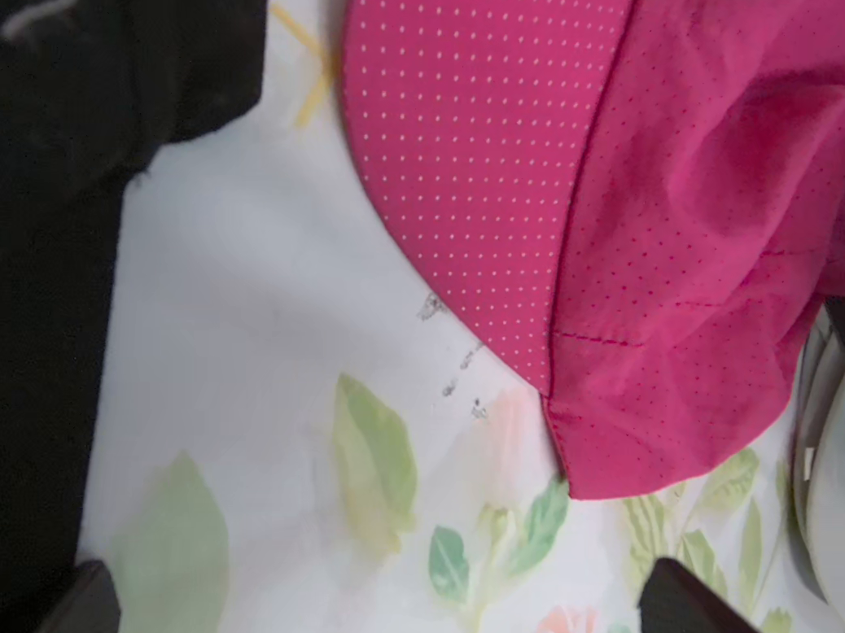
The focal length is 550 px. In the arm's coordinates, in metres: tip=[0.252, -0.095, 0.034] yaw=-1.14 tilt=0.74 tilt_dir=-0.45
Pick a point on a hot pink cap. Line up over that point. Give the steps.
Hot pink cap: pixel (622, 103)
Going straight down, the gripper lands at: (307, 527)
Offset right in the picture ≈ 0.086 m
Offset up in the picture ≈ 0.095 m
Picture right, in the arm's axes = (cos(yaw), sin(yaw)) = (cos(-1.14), sin(-1.14)) = (0.418, -0.909)
Picture up, in the arm's axes = (-sin(yaw), cos(yaw)) = (0.909, 0.418)
Move = offset right * picture right + offset up * picture up = 0.086 * (0.418, -0.909) + 0.095 * (0.909, 0.418) = (0.122, -0.038) m
New position = tip + move = (0.252, -0.095) + (0.122, -0.038) = (0.374, -0.133) m
Length of the move = sqrt(0.122^2 + (-0.038)^2) = 0.128 m
Already lined up (within 0.02 m)? 0.128 >= 0.02, so no
